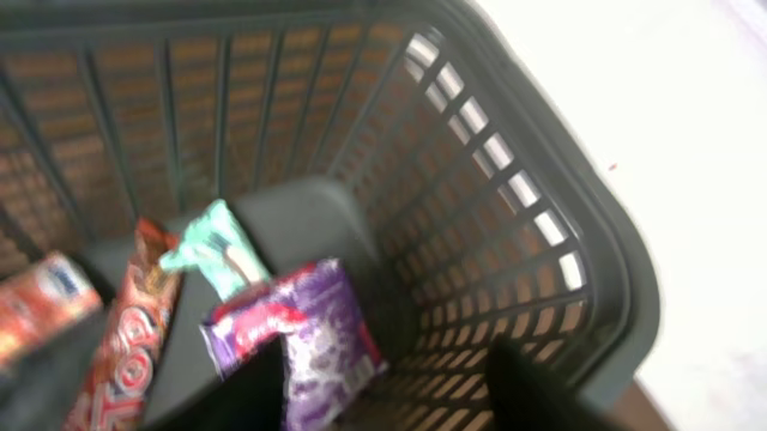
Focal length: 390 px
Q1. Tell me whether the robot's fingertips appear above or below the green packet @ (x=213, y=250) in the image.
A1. below

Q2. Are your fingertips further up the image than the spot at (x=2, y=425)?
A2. yes

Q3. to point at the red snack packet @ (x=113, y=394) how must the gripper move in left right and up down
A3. left by 20.7 centimeters / down by 17.8 centimeters

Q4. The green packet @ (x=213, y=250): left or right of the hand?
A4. left

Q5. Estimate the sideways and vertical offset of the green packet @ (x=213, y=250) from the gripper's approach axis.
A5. left by 15.7 centimeters / down by 11.2 centimeters

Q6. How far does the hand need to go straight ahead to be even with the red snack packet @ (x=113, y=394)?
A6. about 13.1 centimeters

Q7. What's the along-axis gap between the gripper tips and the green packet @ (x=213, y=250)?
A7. about 23.2 centimeters

